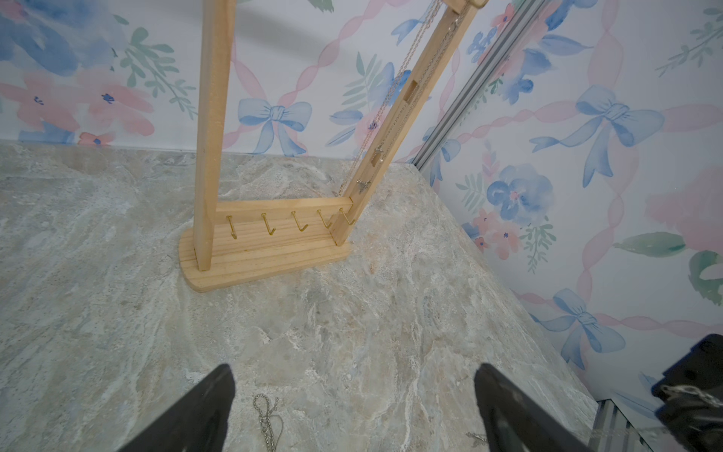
distance, fingertips to the pine jewelry display stand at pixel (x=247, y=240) (inches) = 12.5
